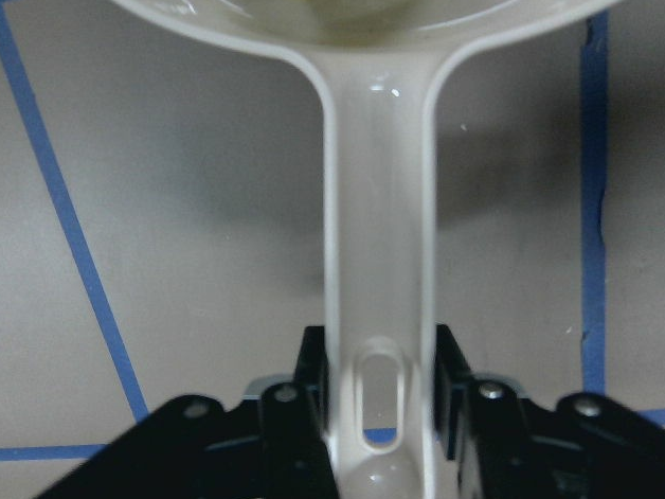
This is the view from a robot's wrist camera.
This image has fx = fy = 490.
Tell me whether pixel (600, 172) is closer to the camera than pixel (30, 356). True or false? True.
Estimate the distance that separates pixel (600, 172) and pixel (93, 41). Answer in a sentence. The distance of pixel (600, 172) from pixel (93, 41) is about 22.7 centimetres.
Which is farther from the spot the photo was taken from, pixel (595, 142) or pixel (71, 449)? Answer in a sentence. Of pixel (595, 142) and pixel (71, 449), the more remote from the camera is pixel (71, 449).
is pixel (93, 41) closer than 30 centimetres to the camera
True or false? True.
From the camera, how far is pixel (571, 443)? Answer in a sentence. The depth of pixel (571, 443) is 9.9 centimetres.
